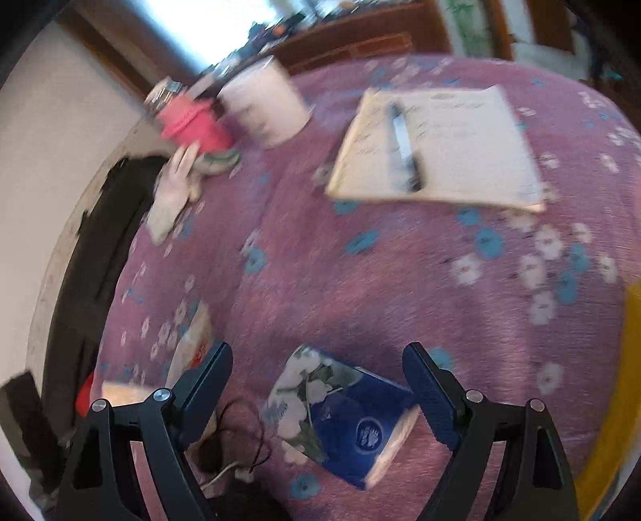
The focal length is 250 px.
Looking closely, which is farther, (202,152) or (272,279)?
(202,152)

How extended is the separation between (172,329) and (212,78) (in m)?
1.17

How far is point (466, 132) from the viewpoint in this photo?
0.16 metres

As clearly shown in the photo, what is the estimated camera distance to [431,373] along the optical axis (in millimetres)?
82

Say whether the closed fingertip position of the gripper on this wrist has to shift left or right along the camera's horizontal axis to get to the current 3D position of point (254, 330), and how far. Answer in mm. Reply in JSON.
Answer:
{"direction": "left", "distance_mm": 46}

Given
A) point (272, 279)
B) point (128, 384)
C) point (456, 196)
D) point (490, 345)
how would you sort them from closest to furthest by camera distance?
point (490, 345)
point (456, 196)
point (272, 279)
point (128, 384)

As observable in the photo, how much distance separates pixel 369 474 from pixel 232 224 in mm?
249

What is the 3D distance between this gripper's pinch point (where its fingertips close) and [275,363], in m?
0.04

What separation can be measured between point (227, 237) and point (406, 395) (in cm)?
22.0

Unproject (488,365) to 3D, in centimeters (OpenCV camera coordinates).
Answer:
(8.8, 4.5, 9.7)

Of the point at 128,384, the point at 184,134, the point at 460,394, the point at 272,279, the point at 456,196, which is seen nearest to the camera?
the point at 460,394

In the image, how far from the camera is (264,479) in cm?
11.8

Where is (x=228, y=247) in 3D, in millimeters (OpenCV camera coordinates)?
(-88, -30, 235)

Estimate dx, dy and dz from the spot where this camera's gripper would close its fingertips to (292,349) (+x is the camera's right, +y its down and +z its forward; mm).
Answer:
(-16, 10, 25)

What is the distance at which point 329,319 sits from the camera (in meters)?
0.15

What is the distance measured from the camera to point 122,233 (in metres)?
0.96

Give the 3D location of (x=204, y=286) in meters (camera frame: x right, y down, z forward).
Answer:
(-0.111, 0.010, 0.228)

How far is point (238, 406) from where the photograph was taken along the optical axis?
15.1 cm

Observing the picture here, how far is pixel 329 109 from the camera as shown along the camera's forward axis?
10.56 inches

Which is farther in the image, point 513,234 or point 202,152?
point 202,152

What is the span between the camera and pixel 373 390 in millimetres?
100

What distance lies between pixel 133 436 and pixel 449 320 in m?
0.15

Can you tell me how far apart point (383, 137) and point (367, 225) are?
10.2 centimetres

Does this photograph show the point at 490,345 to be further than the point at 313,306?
No

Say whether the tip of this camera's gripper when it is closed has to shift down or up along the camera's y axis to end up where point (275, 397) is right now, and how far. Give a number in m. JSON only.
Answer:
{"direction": "down", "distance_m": 0.027}

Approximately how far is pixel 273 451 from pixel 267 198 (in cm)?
22.2

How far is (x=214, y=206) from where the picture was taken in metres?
0.29
